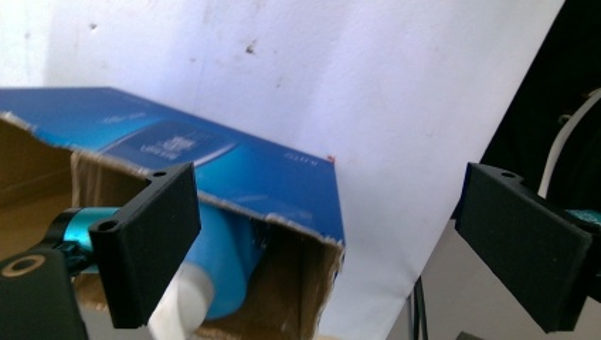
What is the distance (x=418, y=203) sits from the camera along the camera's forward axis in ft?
1.10

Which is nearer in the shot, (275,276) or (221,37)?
(275,276)

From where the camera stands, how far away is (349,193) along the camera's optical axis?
334 mm

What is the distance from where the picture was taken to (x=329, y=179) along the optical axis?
26.4cm

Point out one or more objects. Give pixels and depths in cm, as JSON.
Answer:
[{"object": "blue tube", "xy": [227, 258], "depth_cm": 17.1}]

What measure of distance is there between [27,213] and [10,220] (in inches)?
0.49

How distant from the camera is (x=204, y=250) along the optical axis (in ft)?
0.54

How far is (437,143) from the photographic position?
314 millimetres

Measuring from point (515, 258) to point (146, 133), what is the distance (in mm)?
218

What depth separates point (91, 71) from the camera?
0.31 m

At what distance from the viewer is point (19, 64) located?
12.30 inches

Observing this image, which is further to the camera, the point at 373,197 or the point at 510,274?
the point at 373,197

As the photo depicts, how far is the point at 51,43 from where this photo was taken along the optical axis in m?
0.30

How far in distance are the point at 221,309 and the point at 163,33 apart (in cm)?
26.1

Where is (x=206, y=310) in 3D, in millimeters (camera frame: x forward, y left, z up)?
(152, 47, -70)

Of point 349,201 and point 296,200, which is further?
point 349,201

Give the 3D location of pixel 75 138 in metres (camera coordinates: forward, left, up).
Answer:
(0.168, 0.124, 0.018)

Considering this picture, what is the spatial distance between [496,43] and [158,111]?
321 mm
